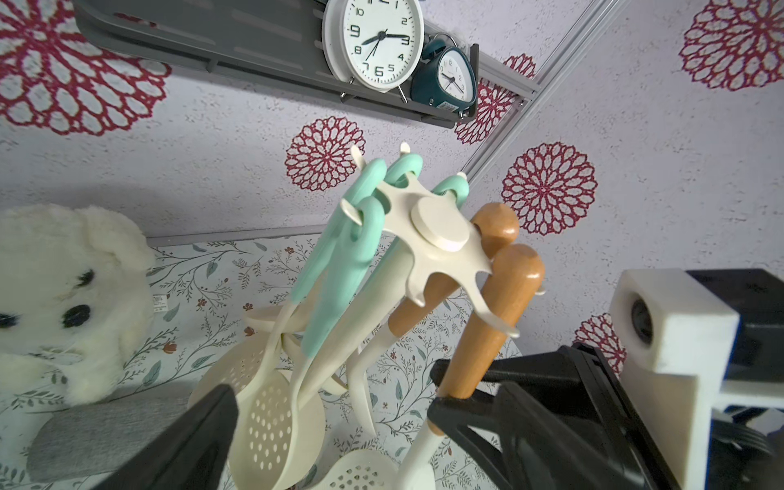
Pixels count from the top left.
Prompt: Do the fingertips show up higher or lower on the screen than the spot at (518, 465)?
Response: higher

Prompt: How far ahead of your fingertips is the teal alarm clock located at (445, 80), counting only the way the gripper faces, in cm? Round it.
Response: 39

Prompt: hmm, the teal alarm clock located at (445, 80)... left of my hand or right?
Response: right

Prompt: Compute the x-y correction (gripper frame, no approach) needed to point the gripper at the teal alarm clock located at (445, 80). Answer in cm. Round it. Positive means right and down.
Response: [+10, -11]

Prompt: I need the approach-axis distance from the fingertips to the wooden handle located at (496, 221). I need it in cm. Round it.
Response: 6

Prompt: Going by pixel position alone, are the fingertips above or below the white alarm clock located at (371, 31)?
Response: below

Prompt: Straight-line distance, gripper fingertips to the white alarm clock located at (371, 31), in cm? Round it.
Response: 33

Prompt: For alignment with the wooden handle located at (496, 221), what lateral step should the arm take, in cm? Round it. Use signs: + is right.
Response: +6

